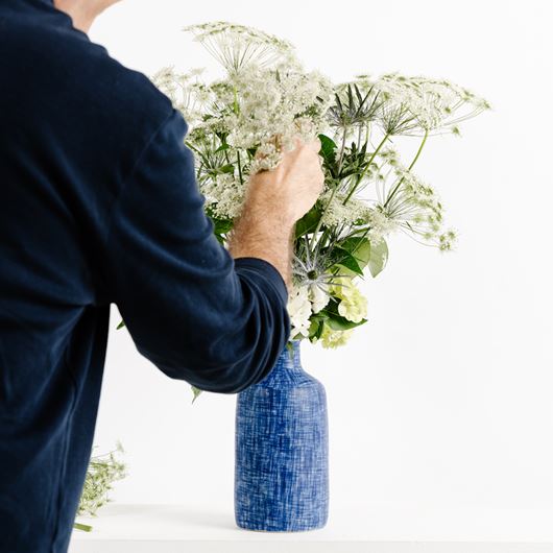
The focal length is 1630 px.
Q1. farther from camera: the flower arrangement at <345, 150> than the surface at <431, 391>? (Y/N)
A1. N

Q2. farther from camera: the surface at <402, 6> than the blue ceramic vase at <283, 451>? (Y/N)
A2. Y

Q3. farther from camera: the surface at <359, 365> than the surface at <312, 434>? (Y/N)
A3. Y

Q4. I'm wondering how far the flower arrangement at <345, 150> is from the blue ceramic vase at <283, 451>. (in m)
A4. 0.48 m

Q5. From the surface at <431, 391>, how far is the surface at <402, 6>, in m?
A5. 0.75 m

Q6. Measure the straight-line distance from the surface at <312, 434> to the surface at <359, 365>. (in m)
A6. 0.58 m

